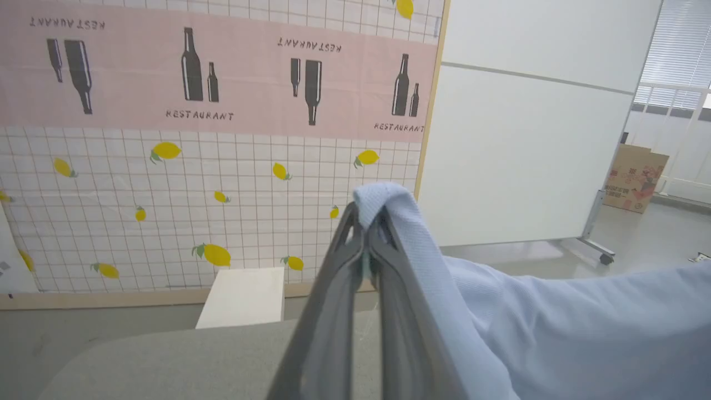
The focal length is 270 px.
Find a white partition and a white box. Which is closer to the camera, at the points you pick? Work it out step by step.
White partition: pixel (527, 138), depth ≈ 121.0 cm
White box: pixel (242, 296), depth ≈ 82.0 cm
Comparison: 82.0 < 121.0
Closer to the camera: white box
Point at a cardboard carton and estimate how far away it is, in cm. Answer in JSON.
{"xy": [632, 176], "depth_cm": 226.6}
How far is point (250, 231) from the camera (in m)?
0.892
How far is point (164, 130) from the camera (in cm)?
73.0
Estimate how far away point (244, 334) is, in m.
0.461
